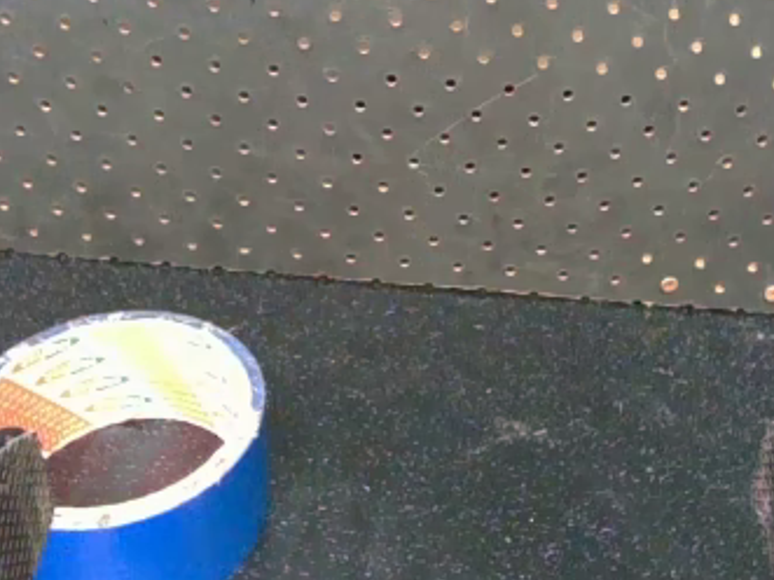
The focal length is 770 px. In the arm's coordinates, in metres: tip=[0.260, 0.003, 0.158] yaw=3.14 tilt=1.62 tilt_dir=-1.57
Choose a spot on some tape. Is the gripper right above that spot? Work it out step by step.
Tape: at (127, 459)
Going straight down, the gripper lands: below the picture
Gap right in the picture ≈ -0.100 m
Gap up in the picture ≈ 0.117 m
Picture right, in the arm's axes = (cos(yaw), sin(yaw)) = (cos(3.14), sin(3.14)) = (-1.000, 0.002)
Picture up, in the arm's axes = (-sin(yaw), cos(yaw)) = (-0.002, -1.000)
Move = gap right × picture right + gap up × picture up = -0.100 × (-1.000, 0.002) + 0.117 × (-0.002, -1.000) = (0.100, -0.117) m
Target = tip + move = (0.260, 0.003) + (0.100, -0.117) = (0.360, -0.114) m
Length of the move = √(0.100² + (-0.117)²) = 0.154 m
Lined up (within 0.02 m)? 0.154 ≥ 0.02, so no
